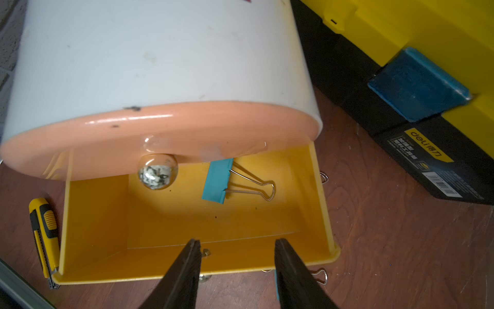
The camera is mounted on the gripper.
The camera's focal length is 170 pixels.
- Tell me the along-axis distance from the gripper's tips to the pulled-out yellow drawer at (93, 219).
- 6.1 cm
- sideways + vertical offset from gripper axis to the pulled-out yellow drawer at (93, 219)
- Left by 14.4 cm, down by 4.3 cm
